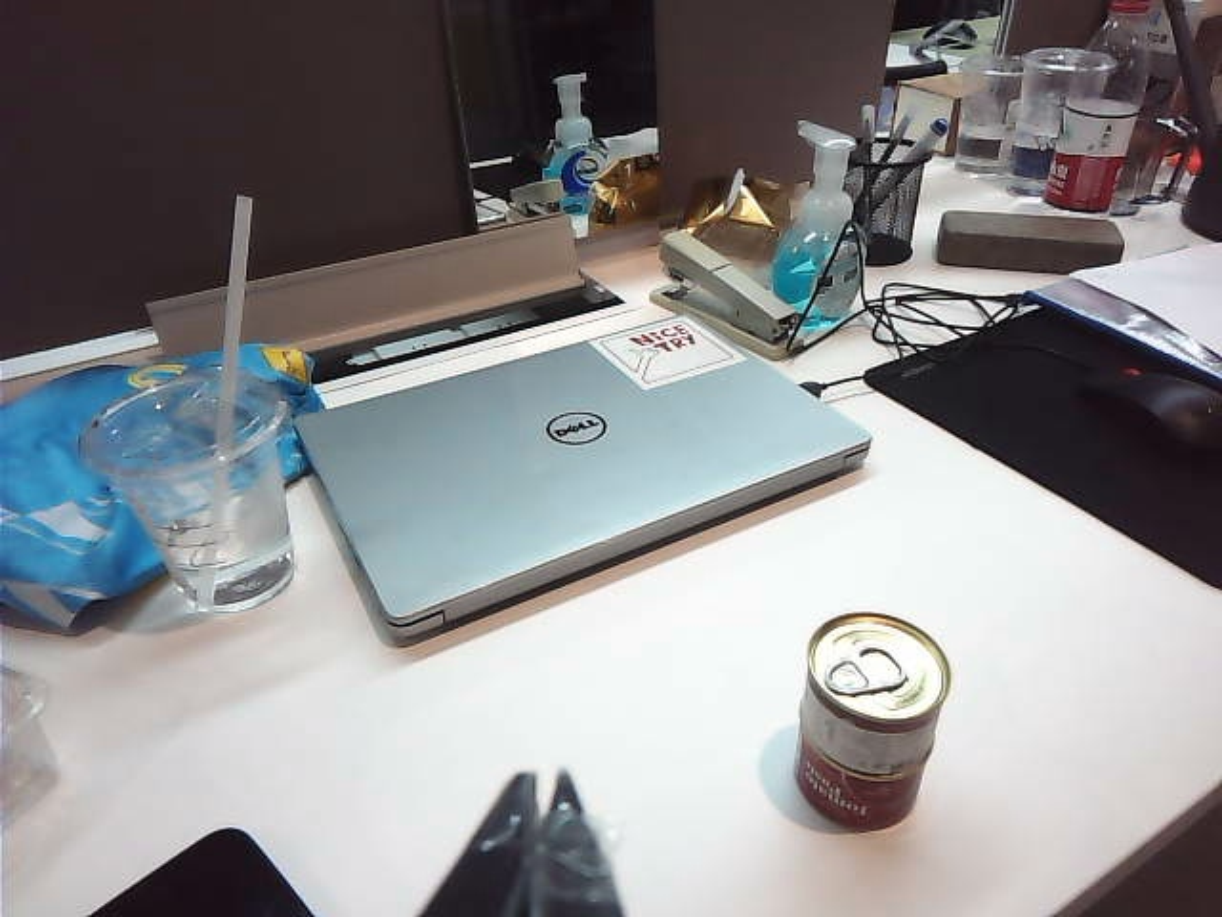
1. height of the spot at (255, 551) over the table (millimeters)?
35 mm.
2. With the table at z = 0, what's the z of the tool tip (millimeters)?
246 mm.
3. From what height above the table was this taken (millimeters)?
331 mm.
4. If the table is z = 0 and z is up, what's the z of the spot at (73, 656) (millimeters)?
0 mm.
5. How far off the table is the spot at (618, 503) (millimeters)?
22 mm.
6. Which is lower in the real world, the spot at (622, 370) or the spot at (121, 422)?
The spot at (622, 370).
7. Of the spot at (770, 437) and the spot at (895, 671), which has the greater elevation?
The spot at (895, 671).
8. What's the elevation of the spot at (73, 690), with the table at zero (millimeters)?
0 mm.
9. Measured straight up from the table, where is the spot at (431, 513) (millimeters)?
22 mm.
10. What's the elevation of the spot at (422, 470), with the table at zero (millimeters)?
22 mm.
